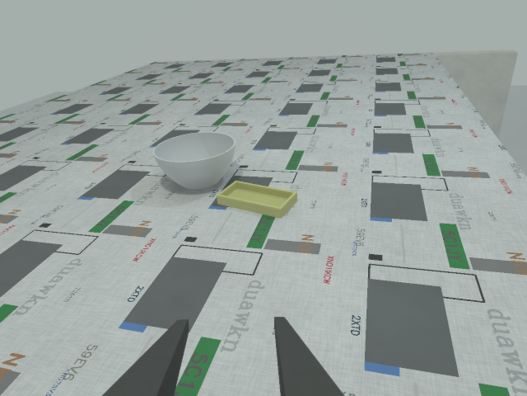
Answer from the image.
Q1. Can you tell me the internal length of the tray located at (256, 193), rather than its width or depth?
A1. 72 millimetres

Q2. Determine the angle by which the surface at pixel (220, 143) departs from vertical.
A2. 17°

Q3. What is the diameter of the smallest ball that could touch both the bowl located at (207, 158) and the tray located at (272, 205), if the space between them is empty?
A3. 18 millimetres

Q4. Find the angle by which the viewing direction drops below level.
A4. 28°

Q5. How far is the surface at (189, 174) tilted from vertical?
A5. 23°

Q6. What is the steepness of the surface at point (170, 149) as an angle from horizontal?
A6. 72°

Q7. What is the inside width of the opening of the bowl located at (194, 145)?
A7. 94 millimetres

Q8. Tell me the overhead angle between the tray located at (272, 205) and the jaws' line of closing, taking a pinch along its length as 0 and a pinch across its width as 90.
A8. 31°

